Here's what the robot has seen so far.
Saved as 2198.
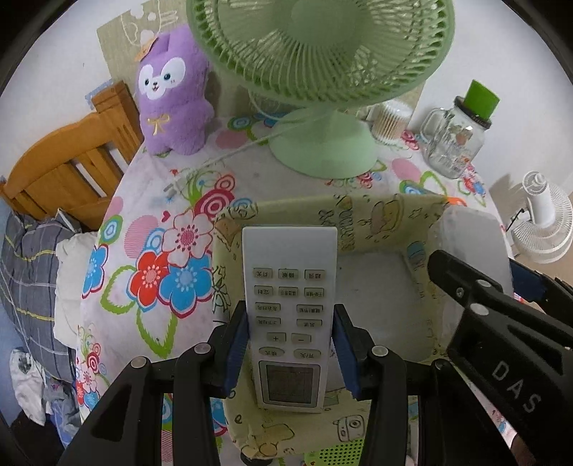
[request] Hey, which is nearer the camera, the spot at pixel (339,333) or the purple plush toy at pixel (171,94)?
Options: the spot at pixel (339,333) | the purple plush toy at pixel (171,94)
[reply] the spot at pixel (339,333)
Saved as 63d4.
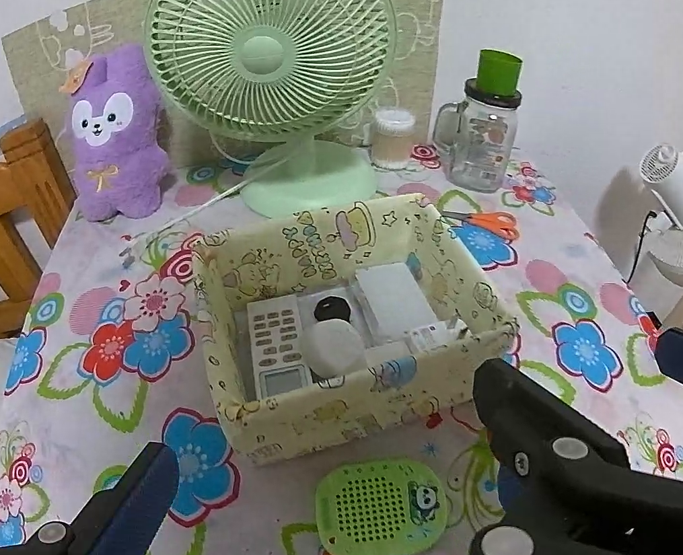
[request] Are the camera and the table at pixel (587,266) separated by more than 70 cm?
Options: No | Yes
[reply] No
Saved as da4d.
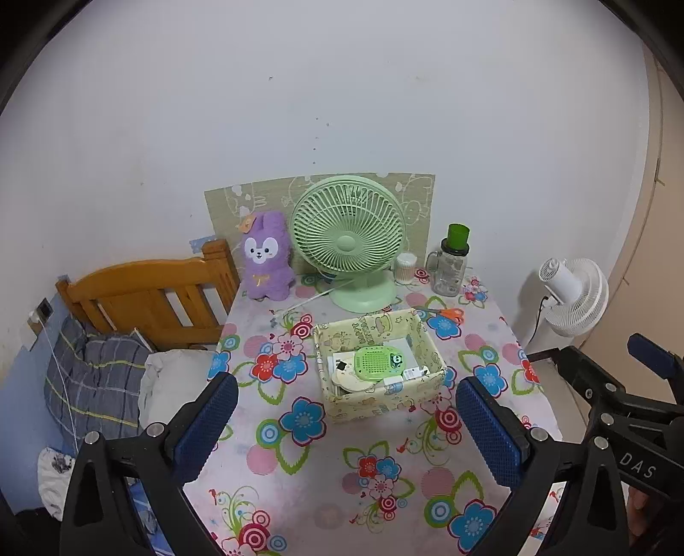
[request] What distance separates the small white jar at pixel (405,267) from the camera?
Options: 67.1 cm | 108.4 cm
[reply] 67.1 cm
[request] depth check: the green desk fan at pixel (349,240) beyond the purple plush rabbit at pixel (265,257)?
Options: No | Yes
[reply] No
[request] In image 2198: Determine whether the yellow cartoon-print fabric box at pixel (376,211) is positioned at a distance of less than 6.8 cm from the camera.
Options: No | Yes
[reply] No
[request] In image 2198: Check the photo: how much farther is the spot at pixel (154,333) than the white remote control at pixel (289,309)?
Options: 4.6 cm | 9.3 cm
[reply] 9.3 cm
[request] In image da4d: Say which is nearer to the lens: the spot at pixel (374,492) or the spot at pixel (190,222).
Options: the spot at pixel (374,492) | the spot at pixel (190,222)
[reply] the spot at pixel (374,492)
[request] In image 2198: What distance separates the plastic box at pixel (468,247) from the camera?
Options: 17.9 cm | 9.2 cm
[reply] 9.2 cm
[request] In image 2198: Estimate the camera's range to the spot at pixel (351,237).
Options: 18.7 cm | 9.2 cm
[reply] 18.7 cm
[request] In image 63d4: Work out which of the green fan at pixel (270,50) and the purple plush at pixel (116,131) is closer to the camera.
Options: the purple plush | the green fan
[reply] the green fan
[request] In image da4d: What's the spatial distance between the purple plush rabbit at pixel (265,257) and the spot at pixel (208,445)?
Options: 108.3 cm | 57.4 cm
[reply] 57.4 cm
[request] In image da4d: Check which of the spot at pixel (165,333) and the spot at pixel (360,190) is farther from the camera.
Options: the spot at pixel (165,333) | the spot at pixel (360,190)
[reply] the spot at pixel (165,333)
